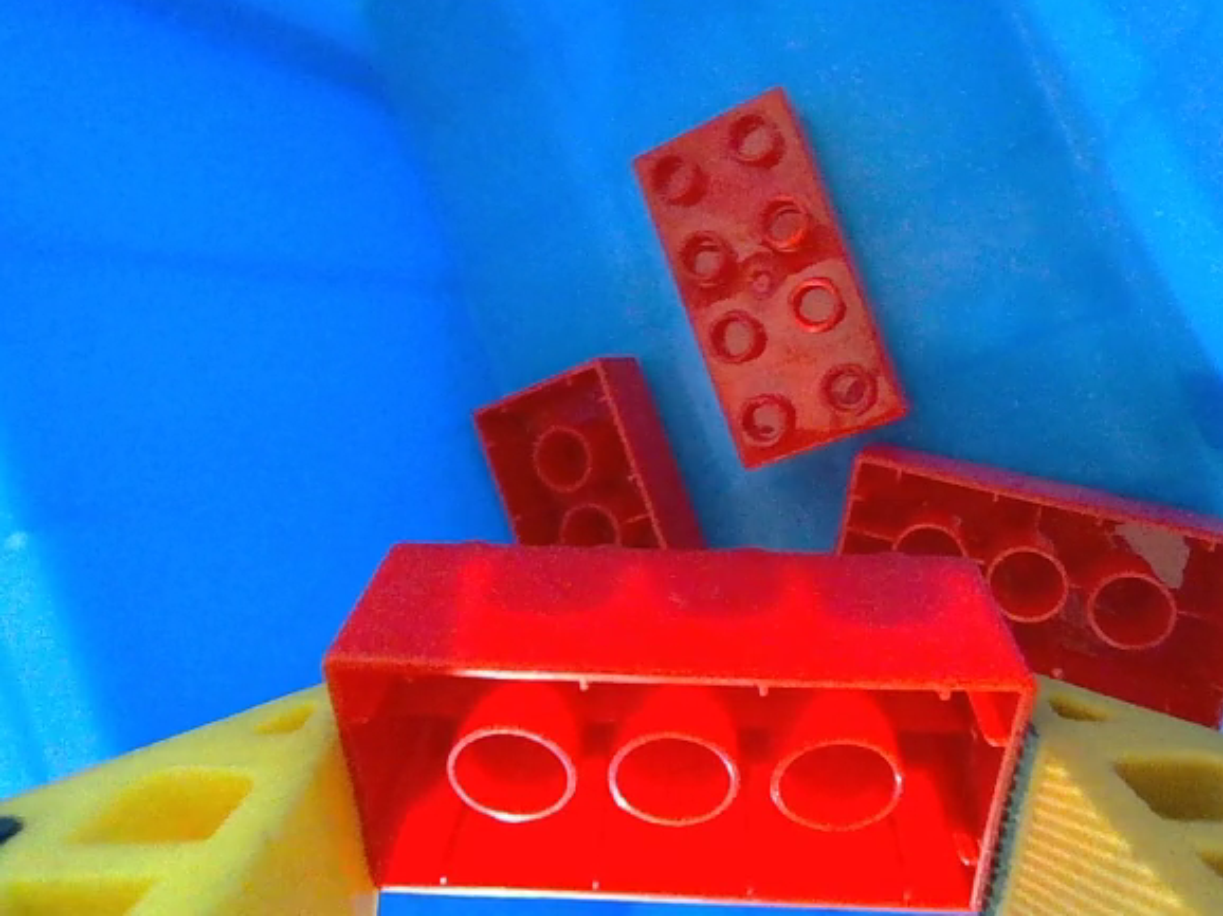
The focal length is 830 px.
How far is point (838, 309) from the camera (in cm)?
14.7
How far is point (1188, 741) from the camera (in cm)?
7.2
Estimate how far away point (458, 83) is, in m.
0.188
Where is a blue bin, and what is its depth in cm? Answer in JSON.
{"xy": [1080, 58], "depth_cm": 14.8}
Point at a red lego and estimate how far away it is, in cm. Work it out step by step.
Pixel: (750, 233)
Endpoints: (707, 124), (827, 440)
Size in the image = sqrt((827 - 707)**2 + (440 - 124)**2) = 338 px
Actual size ~ 6.2 cm
Depth = focal length * actual size / size in the image = 830 * 6.2 / 338 = 15.2 cm
